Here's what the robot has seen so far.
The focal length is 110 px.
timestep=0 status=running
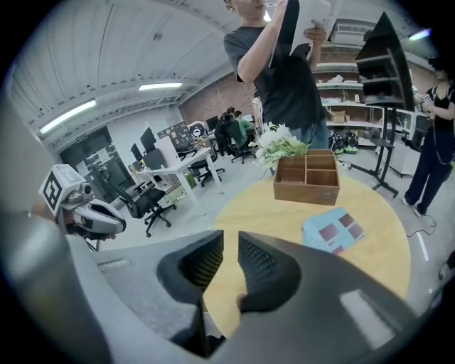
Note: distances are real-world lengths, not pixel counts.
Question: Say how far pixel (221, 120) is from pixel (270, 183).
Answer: roughly 2.38 m

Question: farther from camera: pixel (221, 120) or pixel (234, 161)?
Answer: pixel (234, 161)

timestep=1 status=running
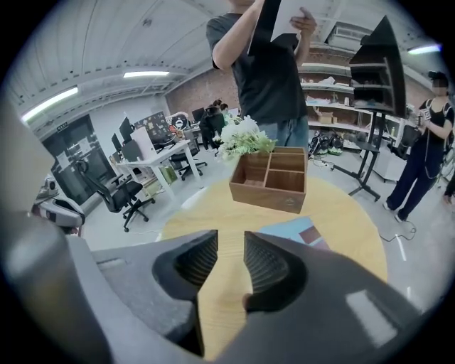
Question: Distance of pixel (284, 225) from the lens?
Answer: roughly 0.21 m

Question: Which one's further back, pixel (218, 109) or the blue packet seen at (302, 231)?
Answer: pixel (218, 109)

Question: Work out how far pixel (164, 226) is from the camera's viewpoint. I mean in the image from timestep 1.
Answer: roughly 0.30 m

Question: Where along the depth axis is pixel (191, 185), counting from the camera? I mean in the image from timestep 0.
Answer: roughly 2.22 m

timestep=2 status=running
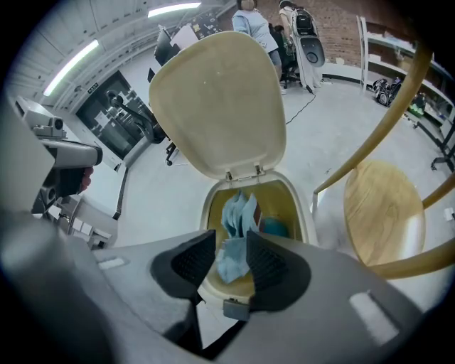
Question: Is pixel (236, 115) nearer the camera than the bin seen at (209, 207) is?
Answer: yes

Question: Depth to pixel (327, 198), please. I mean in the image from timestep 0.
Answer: roughly 0.25 m

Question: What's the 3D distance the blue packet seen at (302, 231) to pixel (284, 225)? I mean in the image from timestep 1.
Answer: roughly 0.04 m

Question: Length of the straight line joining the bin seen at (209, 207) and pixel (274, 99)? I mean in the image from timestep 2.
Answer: roughly 0.23 m

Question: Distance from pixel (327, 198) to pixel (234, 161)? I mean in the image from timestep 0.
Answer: roughly 2.67 m

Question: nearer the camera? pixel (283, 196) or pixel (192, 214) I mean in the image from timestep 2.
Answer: pixel (283, 196)

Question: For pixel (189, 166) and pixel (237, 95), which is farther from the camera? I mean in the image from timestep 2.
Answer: pixel (189, 166)

